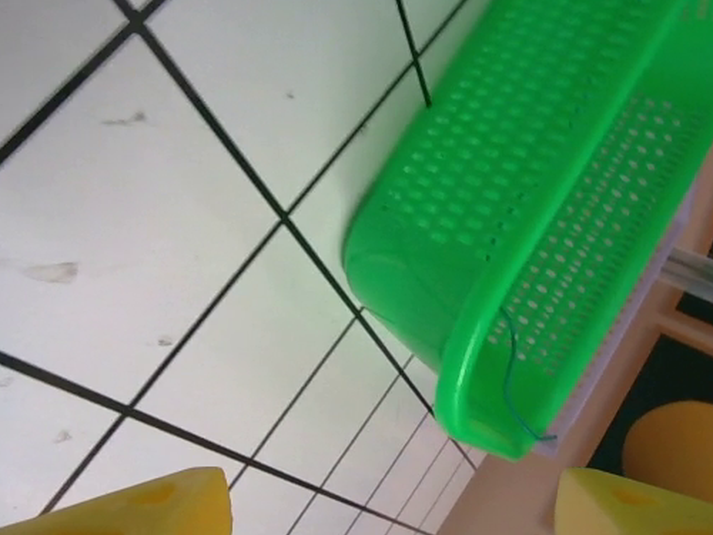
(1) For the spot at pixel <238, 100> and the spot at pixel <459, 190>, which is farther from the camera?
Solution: spot at pixel <459, 190>
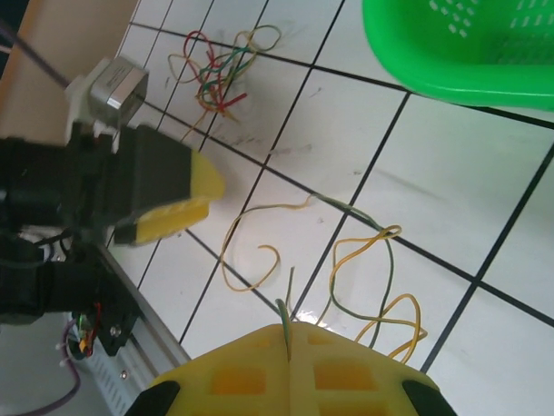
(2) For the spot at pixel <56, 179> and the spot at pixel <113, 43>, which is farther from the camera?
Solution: spot at pixel <113, 43>
